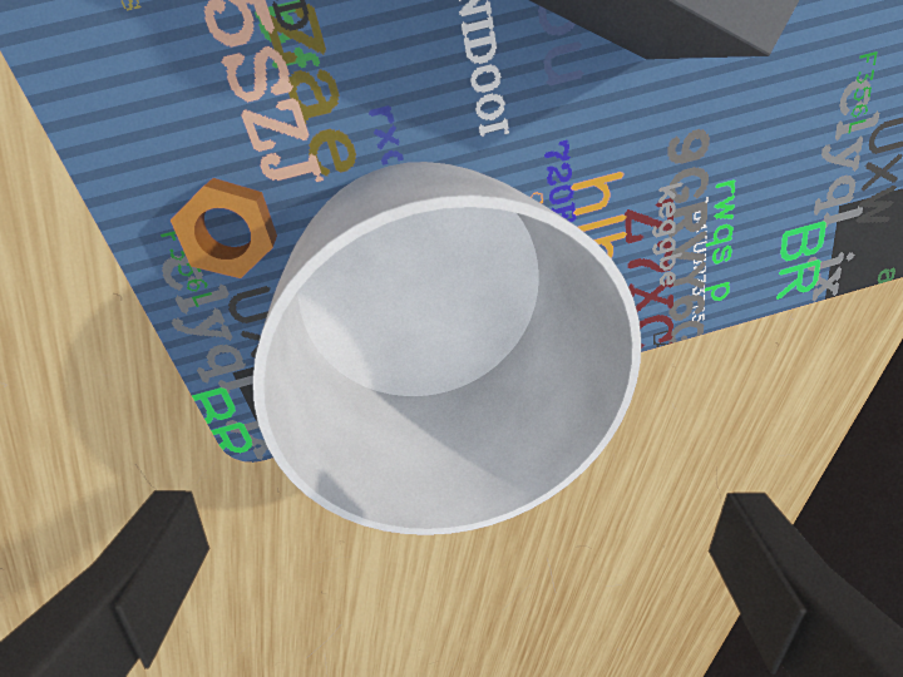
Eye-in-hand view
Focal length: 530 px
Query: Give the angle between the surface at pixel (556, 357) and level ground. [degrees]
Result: 87
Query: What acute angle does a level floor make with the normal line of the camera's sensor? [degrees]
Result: 61
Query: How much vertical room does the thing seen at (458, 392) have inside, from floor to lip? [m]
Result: 0.083
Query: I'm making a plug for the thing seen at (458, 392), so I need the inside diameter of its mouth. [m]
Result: 0.118
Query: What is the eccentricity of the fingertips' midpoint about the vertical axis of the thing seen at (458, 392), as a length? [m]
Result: 0.013
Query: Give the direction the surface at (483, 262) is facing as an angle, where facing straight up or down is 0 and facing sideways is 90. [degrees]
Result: 0
